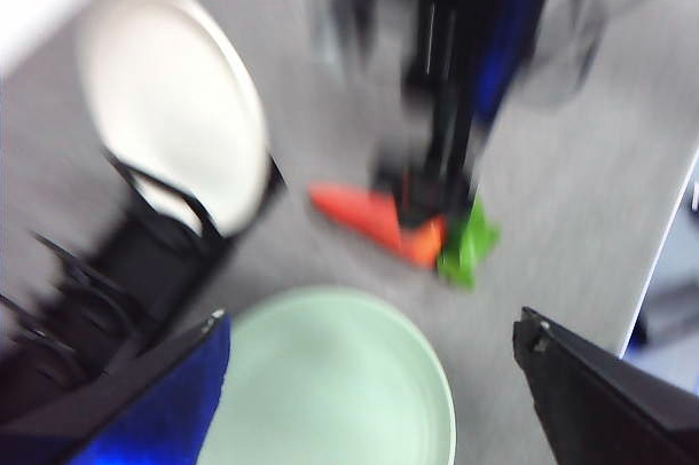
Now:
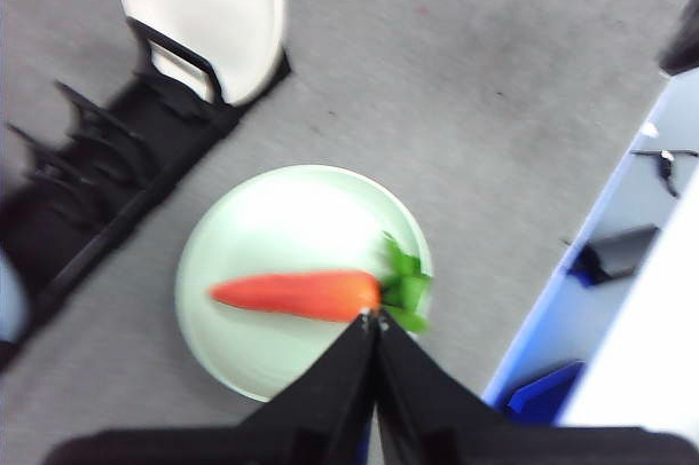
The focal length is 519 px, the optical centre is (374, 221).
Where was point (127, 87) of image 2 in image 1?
[116, 225]
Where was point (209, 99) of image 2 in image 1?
[199, 232]
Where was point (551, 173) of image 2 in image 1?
[580, 272]
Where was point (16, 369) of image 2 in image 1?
out of view
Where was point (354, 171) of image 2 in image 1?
[360, 291]
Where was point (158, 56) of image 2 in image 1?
[144, 190]
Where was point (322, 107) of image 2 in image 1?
[319, 222]
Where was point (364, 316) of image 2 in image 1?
on the gripper
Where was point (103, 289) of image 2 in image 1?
hidden
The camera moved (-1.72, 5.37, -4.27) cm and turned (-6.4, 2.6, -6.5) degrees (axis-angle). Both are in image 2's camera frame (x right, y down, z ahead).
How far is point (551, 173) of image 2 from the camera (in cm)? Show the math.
Match in image 1: (580, 272)
Lens distortion: small
Corrected for the turn = (580, 272) rotated by (6.4, -2.6, 6.5) degrees = (548, 235)
Disparity in y = 235 - 173 = 62 px
Pixels from centre = 235 - 221 = 14 px
Depth = (focal length * move down - pixels from centre * move ahead) / disparity = (519 * 5.37 - 14 * (-4.27)) / 62 = (2787.03 - (-59.78)) / 62 = 2846.81 / 62 = 45.9 cm
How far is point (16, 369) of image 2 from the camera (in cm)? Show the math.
Match in image 1: out of view, so can't triangulate
Estimated depth ~ 42.5 cm
